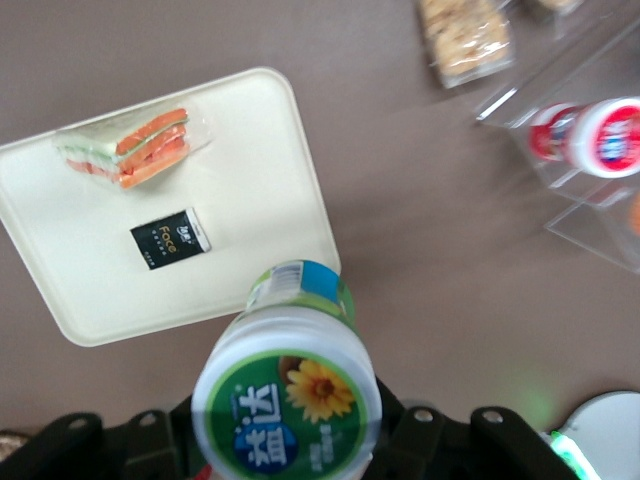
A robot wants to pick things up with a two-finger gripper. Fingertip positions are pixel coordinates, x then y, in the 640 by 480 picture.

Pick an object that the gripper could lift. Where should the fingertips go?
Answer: [[160, 207], [187, 263]]

